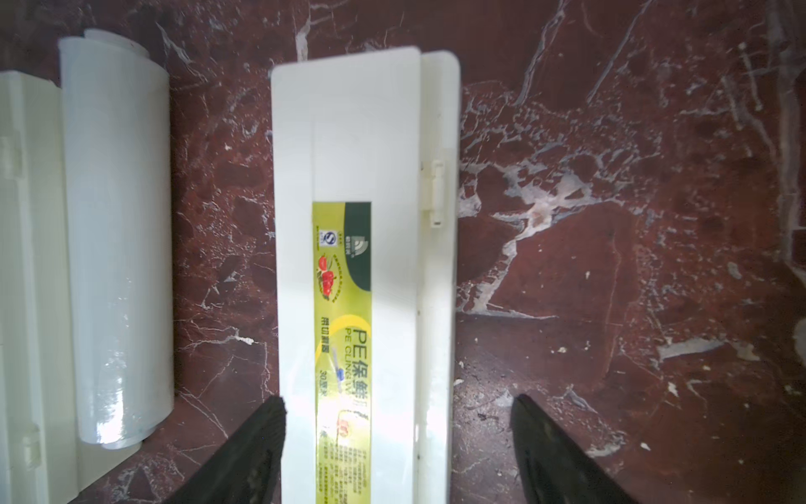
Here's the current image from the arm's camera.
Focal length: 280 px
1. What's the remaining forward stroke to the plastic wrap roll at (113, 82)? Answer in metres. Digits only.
0.185
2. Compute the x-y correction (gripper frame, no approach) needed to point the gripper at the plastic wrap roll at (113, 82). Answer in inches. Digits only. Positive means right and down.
-8.7, -3.8
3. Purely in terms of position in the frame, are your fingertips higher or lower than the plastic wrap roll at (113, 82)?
lower
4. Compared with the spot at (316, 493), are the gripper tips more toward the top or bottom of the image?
top
